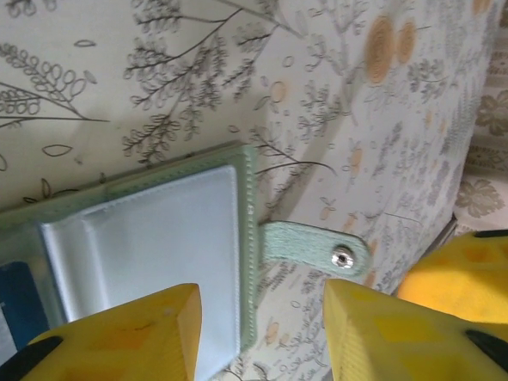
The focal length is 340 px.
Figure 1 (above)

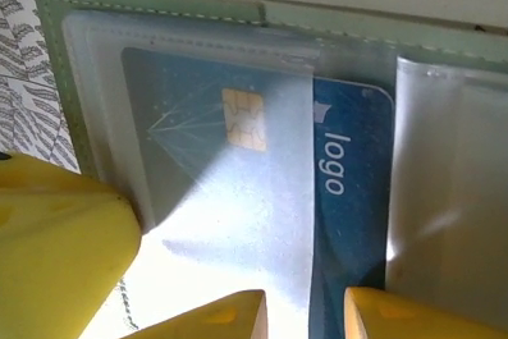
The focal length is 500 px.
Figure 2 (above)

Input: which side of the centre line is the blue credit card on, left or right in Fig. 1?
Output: Left
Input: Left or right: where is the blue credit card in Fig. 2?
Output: Right
